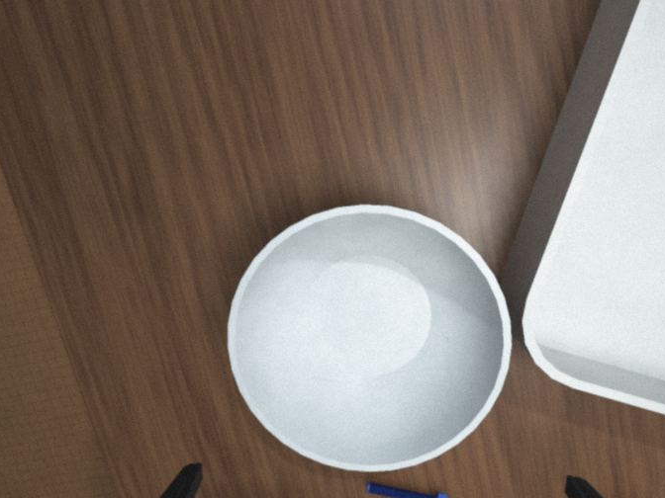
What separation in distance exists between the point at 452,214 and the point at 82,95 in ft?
0.61

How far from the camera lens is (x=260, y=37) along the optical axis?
21.8 cm

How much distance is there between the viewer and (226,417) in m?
0.26

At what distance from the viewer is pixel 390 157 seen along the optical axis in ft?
0.73

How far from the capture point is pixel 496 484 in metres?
0.25

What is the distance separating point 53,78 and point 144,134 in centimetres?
5.0

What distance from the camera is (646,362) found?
0.23 m

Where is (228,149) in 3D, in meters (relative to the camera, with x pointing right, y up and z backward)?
(-0.050, 0.048, -0.229)

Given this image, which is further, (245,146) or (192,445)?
(192,445)

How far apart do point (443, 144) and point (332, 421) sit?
141 millimetres

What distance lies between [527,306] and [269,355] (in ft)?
0.38

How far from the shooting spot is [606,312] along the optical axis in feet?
0.75

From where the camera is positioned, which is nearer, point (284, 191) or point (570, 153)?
point (570, 153)

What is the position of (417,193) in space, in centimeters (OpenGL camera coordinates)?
(4.0, 2.7, -22.6)

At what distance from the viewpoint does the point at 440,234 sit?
0.19 meters

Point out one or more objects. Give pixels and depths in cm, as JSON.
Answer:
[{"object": "bolt", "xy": [411, 496], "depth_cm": 25.1}, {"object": "bowl", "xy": [369, 338], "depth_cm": 23.8}]

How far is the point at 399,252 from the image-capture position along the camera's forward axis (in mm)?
223
